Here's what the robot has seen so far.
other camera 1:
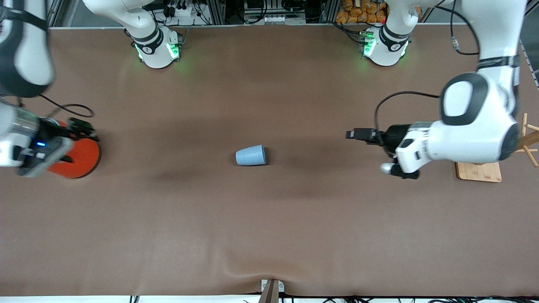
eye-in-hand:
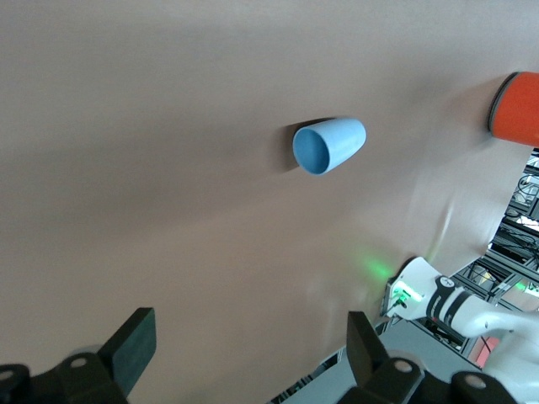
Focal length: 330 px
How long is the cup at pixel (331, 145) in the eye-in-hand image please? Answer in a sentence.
The real-world length of the cup at pixel (331, 145) in the eye-in-hand image comes to approximately 12.3 cm.
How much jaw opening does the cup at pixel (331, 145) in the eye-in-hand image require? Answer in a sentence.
The real-world width of the cup at pixel (331, 145) in the eye-in-hand image is close to 7.1 cm.
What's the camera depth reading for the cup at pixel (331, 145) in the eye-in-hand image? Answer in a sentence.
By my estimate, the cup at pixel (331, 145) in the eye-in-hand image is 47.2 cm from the camera.
